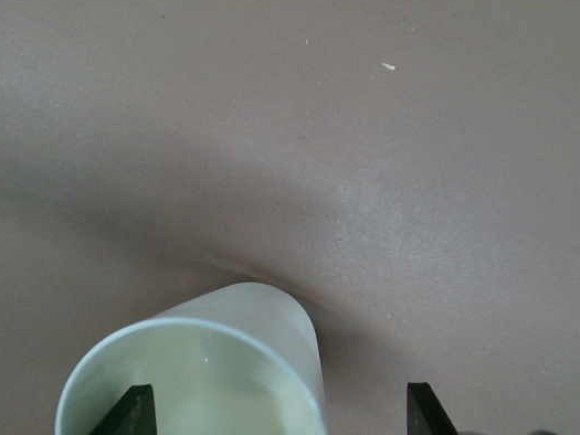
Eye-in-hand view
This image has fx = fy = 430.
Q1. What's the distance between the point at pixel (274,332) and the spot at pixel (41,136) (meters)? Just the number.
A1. 0.143

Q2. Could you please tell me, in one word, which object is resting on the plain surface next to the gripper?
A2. Cup

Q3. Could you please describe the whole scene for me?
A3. A pale, whitish cup sits on a plain brownish-grey surface, with its open end towards the camera. Two dark gripper fingertips show along the bottom edge, and a few tiny light specks are scattered on the surface.

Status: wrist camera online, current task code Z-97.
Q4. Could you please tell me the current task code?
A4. Z-97

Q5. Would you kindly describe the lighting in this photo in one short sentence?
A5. The lighting is soft and rather dim, with blurry shadows.

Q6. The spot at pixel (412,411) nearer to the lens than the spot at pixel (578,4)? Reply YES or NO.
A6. YES

